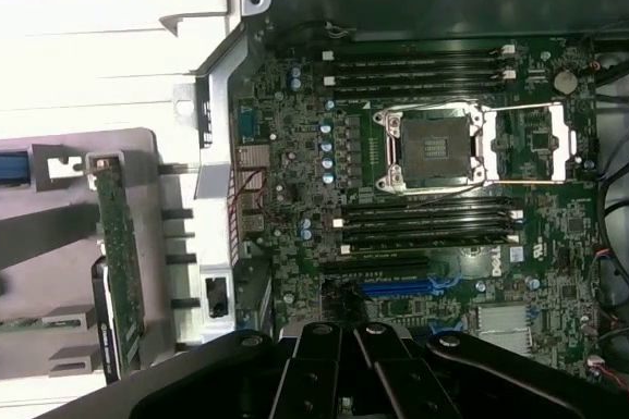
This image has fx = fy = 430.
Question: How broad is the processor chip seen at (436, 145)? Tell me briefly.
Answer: roughly 2.3in

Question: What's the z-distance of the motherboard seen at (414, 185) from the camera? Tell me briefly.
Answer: About 14.2in.

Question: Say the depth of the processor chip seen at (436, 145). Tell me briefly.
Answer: Close to 14.2in.

